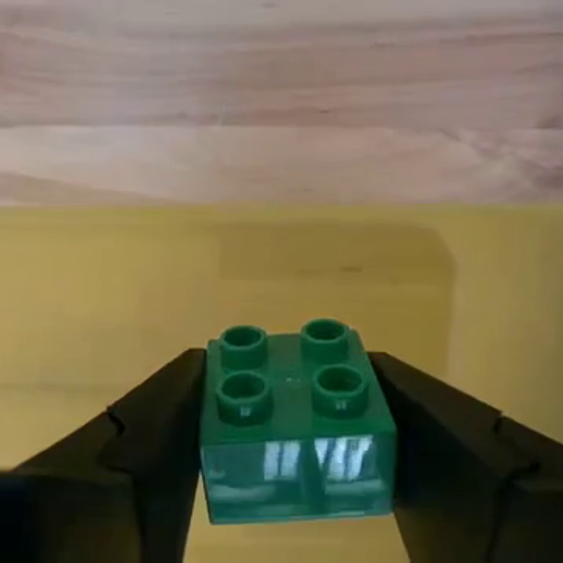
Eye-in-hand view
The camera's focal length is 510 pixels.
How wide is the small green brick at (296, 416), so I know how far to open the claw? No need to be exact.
0.03 metres
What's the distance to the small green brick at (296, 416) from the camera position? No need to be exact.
0.09 metres
